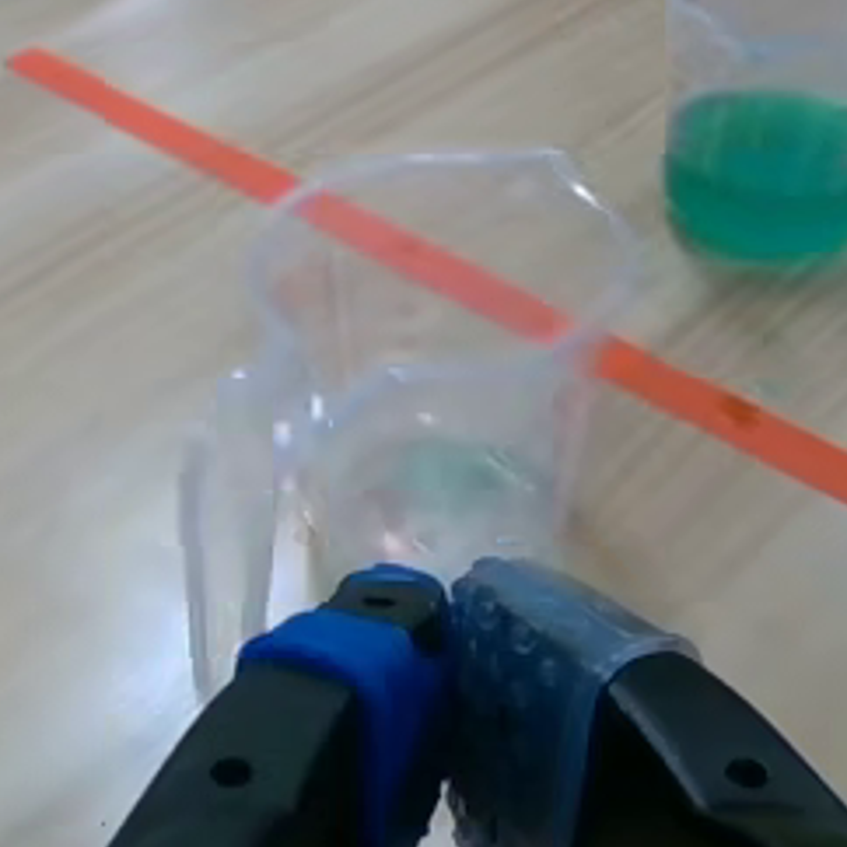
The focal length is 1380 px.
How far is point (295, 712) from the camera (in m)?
0.090
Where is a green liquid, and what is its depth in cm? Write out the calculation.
Location: (775, 176)
Opposite edges: (765, 260), (788, 93)
Apparent span = sqrt((788 - 765)^2 + (260 - 93)^2) = 169 px
Physical span: about 5.7 cm
Depth = focal length * physical span / apparent span = 1380 * 5.7 / 169 = 46.5 cm
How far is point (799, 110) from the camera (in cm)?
42.0
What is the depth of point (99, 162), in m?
0.538
